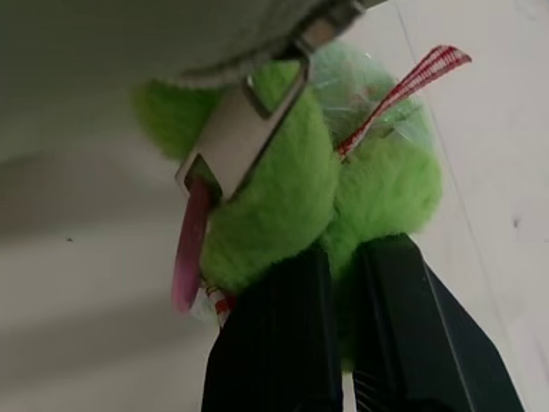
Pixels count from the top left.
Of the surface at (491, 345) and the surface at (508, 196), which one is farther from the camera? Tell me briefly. The more distant is the surface at (508, 196).
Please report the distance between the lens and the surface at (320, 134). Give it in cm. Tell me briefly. The surface at (320, 134) sits about 7.4 centimetres away.
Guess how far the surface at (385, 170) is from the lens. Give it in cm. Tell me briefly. Looks like 8.1 centimetres.
